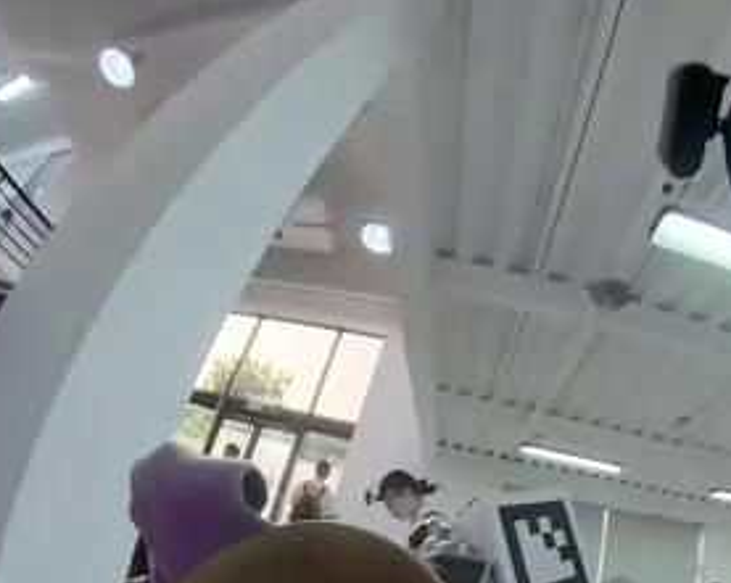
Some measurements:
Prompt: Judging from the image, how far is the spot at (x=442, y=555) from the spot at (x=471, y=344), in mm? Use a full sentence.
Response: Between the spot at (x=442, y=555) and the spot at (x=471, y=344), the distance is 3103 mm.

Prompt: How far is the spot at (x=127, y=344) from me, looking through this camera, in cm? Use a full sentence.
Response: The spot at (x=127, y=344) has a depth from the camera of 47.7 cm.

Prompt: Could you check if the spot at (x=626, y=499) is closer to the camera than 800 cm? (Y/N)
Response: Y

